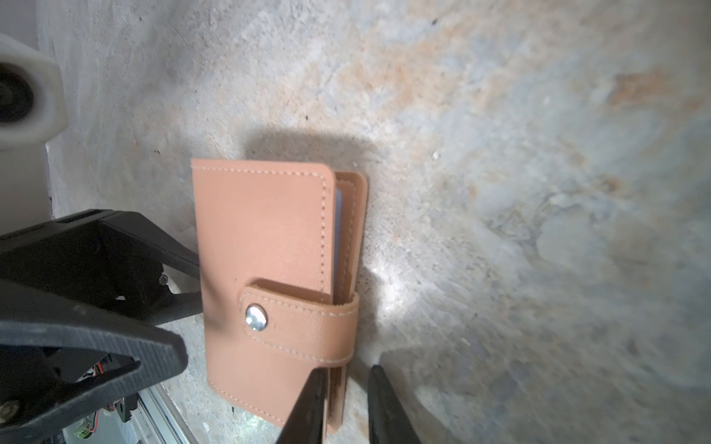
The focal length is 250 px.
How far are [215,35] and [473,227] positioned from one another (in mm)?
149

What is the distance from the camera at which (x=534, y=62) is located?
6.1cm

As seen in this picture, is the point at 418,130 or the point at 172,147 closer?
the point at 418,130

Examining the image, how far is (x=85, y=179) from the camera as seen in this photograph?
27.8cm

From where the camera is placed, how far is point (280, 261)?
0.09m

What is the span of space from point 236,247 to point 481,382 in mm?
93

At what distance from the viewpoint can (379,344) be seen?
0.09 meters

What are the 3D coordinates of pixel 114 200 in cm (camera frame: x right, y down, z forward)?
(-21.5, -3.5, 23.6)

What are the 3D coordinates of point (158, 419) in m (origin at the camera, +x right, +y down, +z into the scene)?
(-0.172, 0.157, 0.232)

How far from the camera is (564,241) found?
0.06 meters

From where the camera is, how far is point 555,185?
6.1cm

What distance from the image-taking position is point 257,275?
0.307ft

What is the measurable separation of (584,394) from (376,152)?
0.274ft

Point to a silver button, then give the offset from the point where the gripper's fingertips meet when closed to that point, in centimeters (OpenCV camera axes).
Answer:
(256,317), offset (-3.0, -2.4, -0.3)

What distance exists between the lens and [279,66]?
0.346 ft

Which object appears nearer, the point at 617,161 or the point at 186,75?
the point at 617,161

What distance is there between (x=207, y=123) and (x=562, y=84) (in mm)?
152
